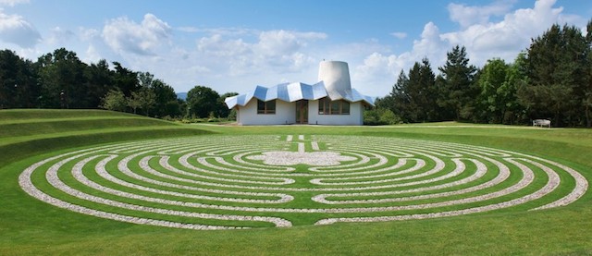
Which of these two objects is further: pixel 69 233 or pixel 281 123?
pixel 281 123

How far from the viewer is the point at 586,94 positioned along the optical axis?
169 ft

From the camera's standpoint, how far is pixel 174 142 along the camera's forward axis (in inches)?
1363

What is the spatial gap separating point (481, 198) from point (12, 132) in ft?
108

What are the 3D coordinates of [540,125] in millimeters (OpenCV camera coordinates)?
(34188, -388, 54969)

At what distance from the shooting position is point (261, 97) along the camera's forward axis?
6962cm

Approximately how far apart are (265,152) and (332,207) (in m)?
14.3

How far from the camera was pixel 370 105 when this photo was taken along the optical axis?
75.2m

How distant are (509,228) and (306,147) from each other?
23.1 metres

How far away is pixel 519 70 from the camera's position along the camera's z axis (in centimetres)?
7206

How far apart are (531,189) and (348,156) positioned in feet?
38.5

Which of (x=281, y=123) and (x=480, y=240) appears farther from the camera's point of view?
(x=281, y=123)

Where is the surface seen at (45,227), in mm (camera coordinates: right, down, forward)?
(-7325, 2924, 11516)

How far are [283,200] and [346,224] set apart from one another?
200 inches

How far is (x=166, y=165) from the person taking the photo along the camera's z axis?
21875mm

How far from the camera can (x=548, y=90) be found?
54.0 metres

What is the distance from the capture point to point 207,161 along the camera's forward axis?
23.6 m

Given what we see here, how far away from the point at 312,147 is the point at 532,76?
50.0 meters

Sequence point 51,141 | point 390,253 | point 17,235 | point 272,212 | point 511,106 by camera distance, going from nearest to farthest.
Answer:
point 390,253 → point 17,235 → point 272,212 → point 51,141 → point 511,106

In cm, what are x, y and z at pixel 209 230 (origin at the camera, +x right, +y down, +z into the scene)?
(-222, 263, 1009)

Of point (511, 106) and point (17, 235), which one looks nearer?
point (17, 235)

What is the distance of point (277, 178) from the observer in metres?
18.6

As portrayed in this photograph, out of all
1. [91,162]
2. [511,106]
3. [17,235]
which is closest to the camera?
[17,235]
